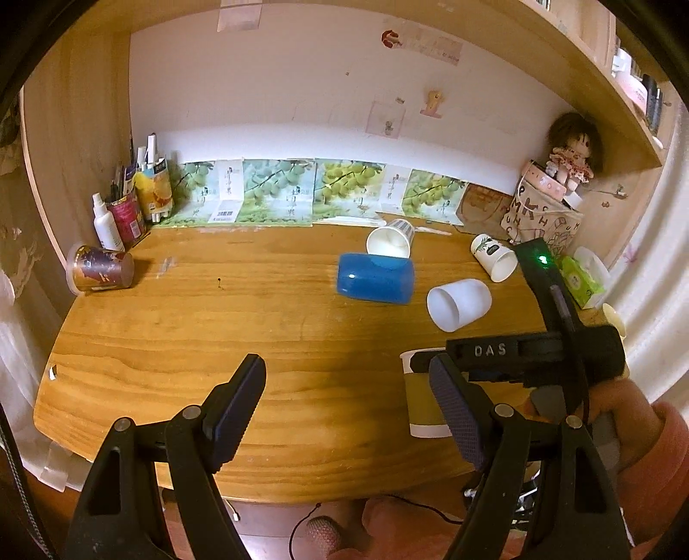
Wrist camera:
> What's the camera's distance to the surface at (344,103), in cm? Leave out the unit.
41.7
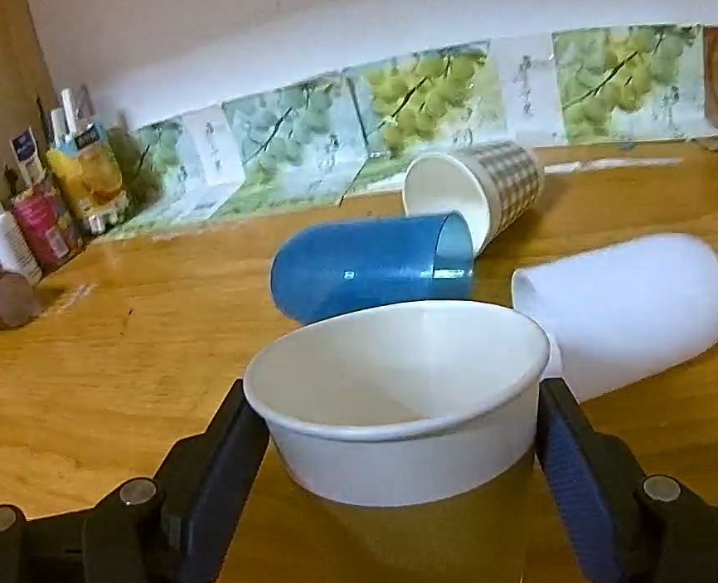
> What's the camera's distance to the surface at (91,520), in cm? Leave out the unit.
7.1
